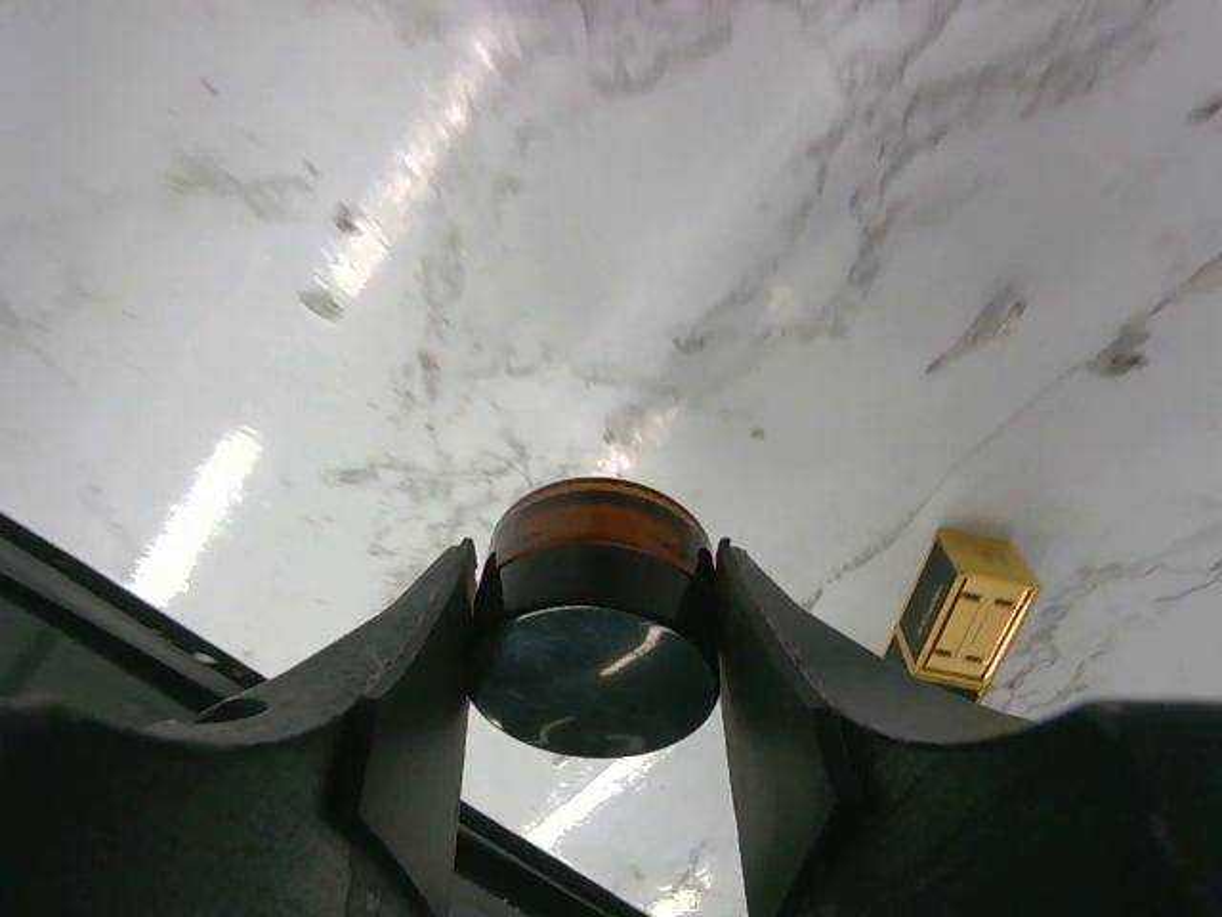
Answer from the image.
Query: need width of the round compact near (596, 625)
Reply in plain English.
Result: 40 millimeters, roughly.
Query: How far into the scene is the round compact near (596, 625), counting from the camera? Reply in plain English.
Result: The camera is 117 millimeters from the round compact near (596, 625).
